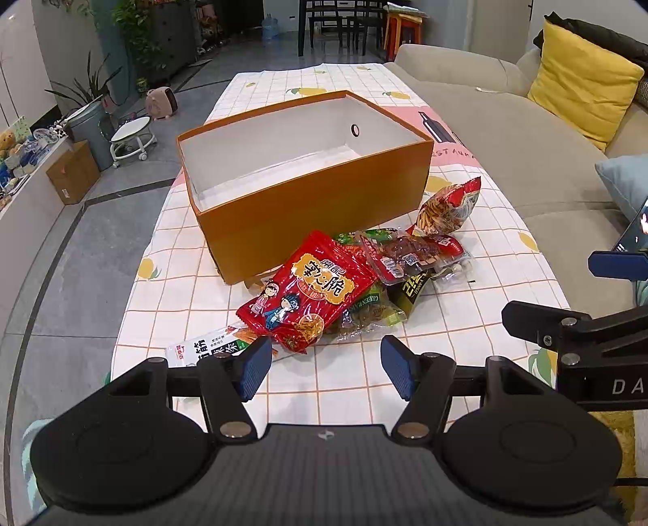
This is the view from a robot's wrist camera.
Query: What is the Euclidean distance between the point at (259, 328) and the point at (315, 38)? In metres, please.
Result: 4.539 m
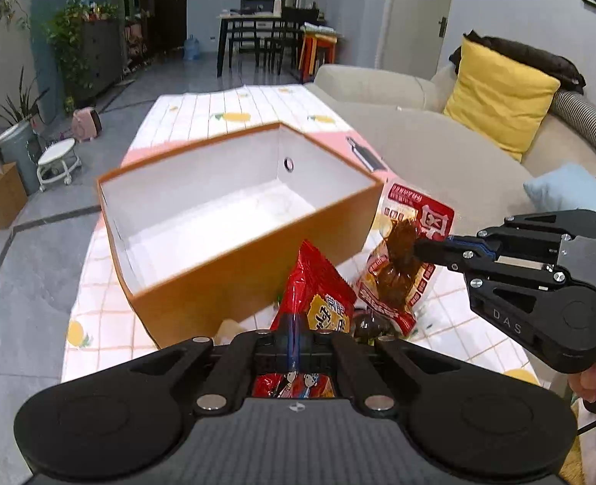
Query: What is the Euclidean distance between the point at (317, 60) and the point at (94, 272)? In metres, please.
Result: 2.915 m
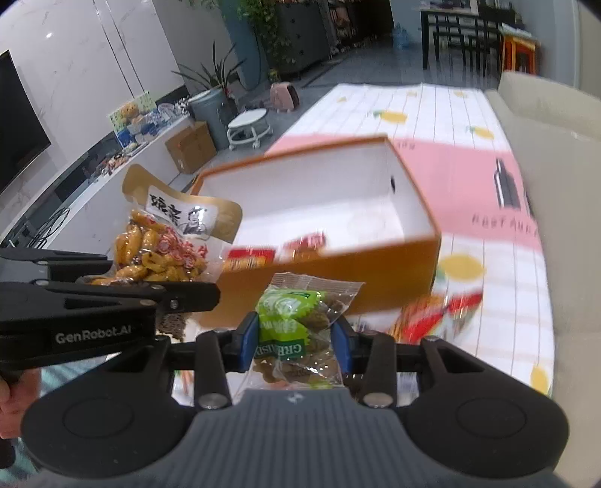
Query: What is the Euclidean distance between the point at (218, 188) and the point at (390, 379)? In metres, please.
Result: 0.425 m
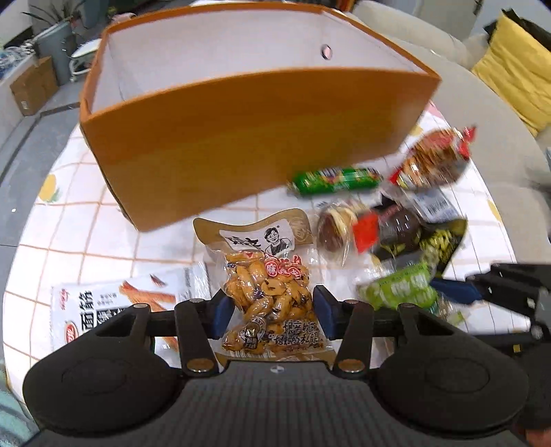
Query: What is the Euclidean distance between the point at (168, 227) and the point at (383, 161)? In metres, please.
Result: 0.233 m
